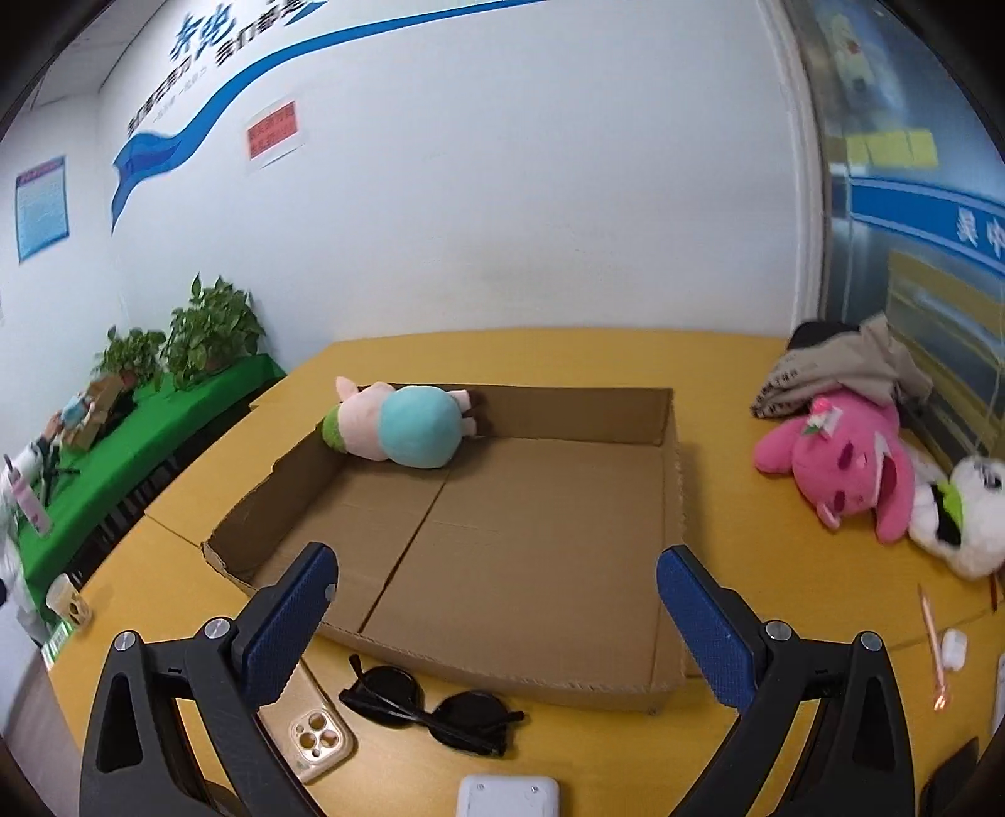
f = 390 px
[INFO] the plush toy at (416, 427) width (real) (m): 0.094
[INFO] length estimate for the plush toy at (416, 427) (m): 0.200
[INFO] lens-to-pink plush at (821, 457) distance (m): 0.304
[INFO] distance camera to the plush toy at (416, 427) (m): 0.444
